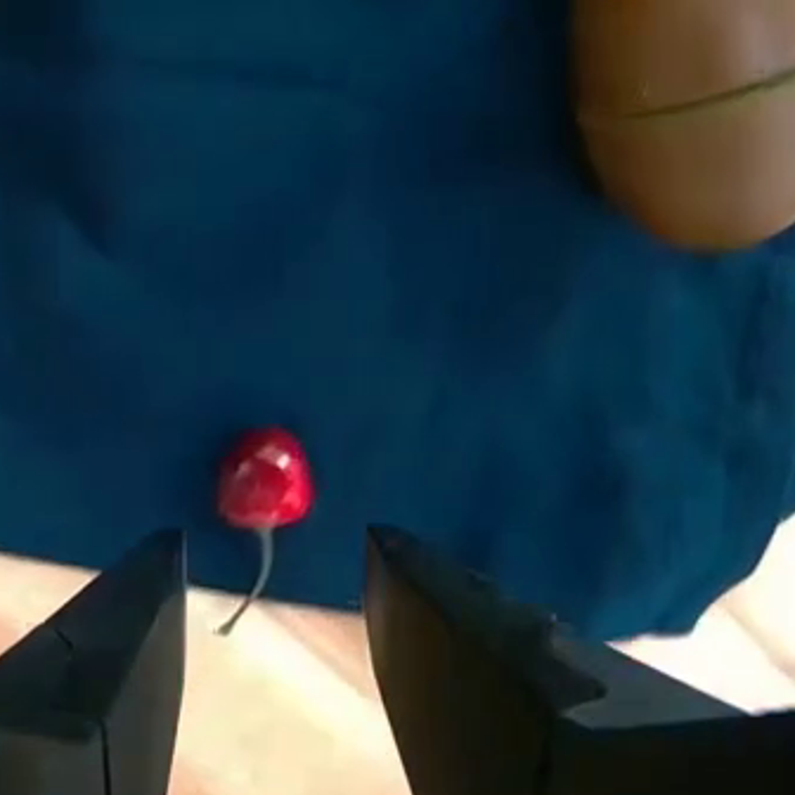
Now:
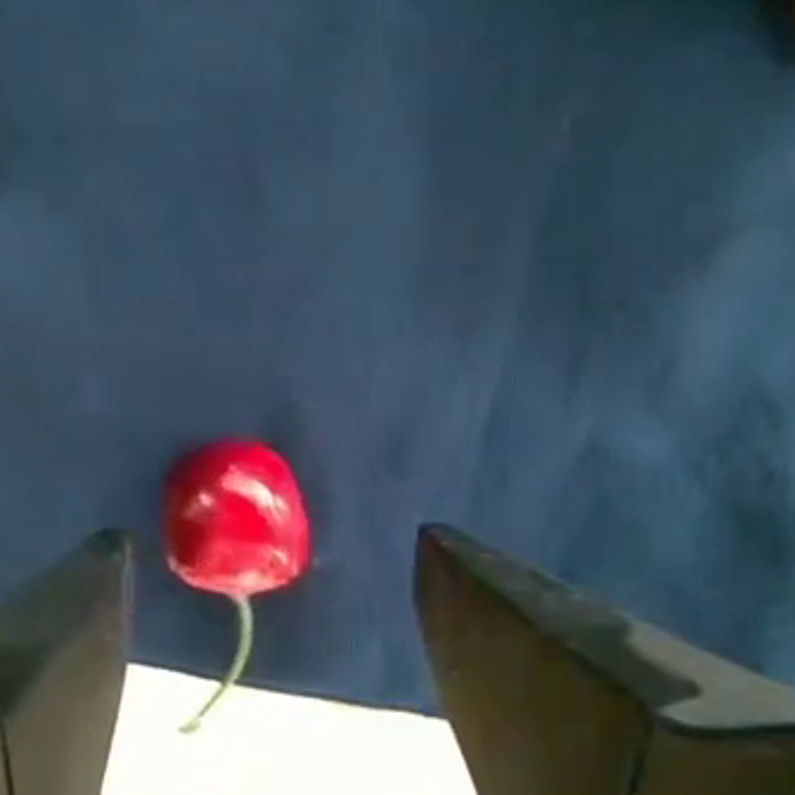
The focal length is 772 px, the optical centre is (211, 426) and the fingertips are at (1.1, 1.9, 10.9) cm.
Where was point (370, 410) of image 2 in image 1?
[349, 409]
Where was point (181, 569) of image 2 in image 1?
[226, 511]
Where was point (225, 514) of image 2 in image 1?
[257, 475]
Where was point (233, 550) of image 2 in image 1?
[262, 498]
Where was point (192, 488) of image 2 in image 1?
[235, 459]
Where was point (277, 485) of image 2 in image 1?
[292, 455]
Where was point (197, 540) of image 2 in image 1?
[238, 492]
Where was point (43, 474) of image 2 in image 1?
[130, 451]
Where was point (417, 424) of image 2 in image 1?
[379, 420]
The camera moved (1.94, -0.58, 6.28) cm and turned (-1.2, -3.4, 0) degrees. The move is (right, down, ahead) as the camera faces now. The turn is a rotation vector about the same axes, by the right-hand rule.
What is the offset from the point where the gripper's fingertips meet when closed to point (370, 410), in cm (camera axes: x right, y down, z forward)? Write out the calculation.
Same point in image 1: (349, 409)
Lens distortion: small
Corrected for the turn = (349, 409) rotated by (1.2, 3.4, 0) degrees = (397, 392)
Disparity in x = 397 - 370 = 27 px
Pixels from centre = 397 - 211 = 186 px
Depth = (focal length * move right - pixels from centre * move ahead) / disparity = (772 * 1.94 - 186 * 6.28) / 27 = (1497.68 - 1168.08) / 27 = 329.6 / 27 = 12.2 cm
Right of the camera = (x - centre x) * depth / focal length = (370 - 211) * 12.2 / 772 = 2.5 cm
Down from the camera = (y - centre y) * depth / focal length = (410 - 426) * 12.2 / 772 = -0.3 cm
Offset = (right, down, depth) - fingertips = (2.5, -0.3, 12.2) - (1.1, 1.9, 10.9) = (1.4, -2.2, 1.3) cm
Would the fingertips close on that exact spot? no
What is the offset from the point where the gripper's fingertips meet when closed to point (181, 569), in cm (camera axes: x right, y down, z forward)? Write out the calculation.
Same point in image 1: (226, 511)
Lens distortion: small
Corrected for the turn = (226, 511) rotated by (1.2, 3.4, 0) degrees = (272, 495)
Disparity in x = 272 - 181 = 91 px
Pixels from centre = 272 - 211 = 61 px
Depth = (focal length * move right - pixels from centre * move ahead) / disparity = (772 * 1.94 - 61 * 6.28) / 91 = (1497.68 - 383.08) / 91 = 1114.6 / 91 = 12.2 cm
Right of the camera = (x - centre x) * depth / focal length = (181 - 211) * 12.2 / 772 = -0.5 cm
Down from the camera = (y - centre y) * depth / focal length = (569 - 426) * 12.2 / 772 = 2.3 cm
Offset = (right, down, depth) - fingertips = (-0.5, 2.3, 12.2) - (1.1, 1.9, 10.9) = (-1.6, 0.4, 1.3) cm
Would the fingertips close on that exact spot? maybe
